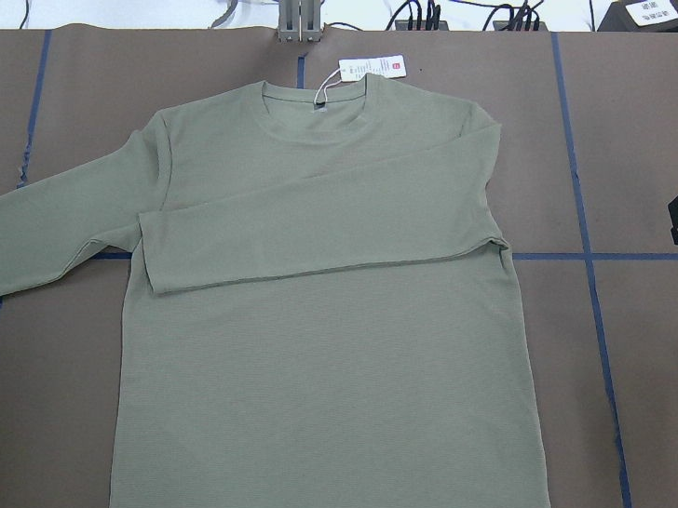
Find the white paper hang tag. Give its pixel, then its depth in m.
(389, 65), 1.018 m
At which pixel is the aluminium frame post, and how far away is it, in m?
(297, 20), 0.989 m
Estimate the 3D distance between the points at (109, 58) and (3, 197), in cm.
28.5
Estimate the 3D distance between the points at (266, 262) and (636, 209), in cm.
53.3
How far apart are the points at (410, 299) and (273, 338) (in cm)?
19.1
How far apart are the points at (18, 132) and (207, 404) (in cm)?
51.7
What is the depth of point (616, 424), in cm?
82.0
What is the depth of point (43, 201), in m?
0.926
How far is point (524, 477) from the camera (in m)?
0.793
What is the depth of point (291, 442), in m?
0.804
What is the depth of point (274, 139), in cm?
96.2
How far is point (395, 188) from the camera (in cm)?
93.4
